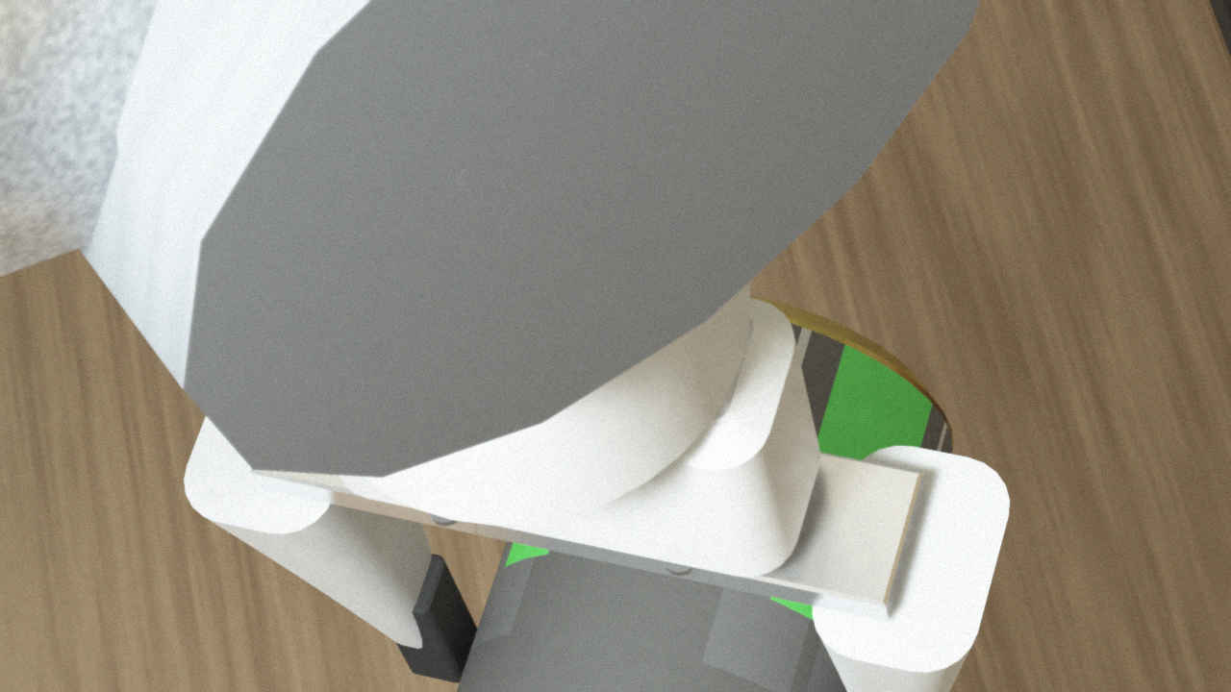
In this picture, how far from the camera is the surface at <479, 610> (meters)? It's 0.876 m away.
How far is the surface at <758, 45> from me, looking through this camera (meters)? Looks like 0.305 m.
Is the surface at <63, 8> nearer the camera than the surface at <663, 263>, or is it the reverse? The nearer one is the surface at <63, 8>.
Depth order question: does the surface at <628, 111> come after the surface at <715, 315> going away from the camera? True or false? false
Depth estimate for the surface at <1095, 591>, please. Measure in meters. The depth is 0.879 m.
The surface at <715, 315> to the surface at <628, 111>, how far (meters)? About 0.096 m apart.
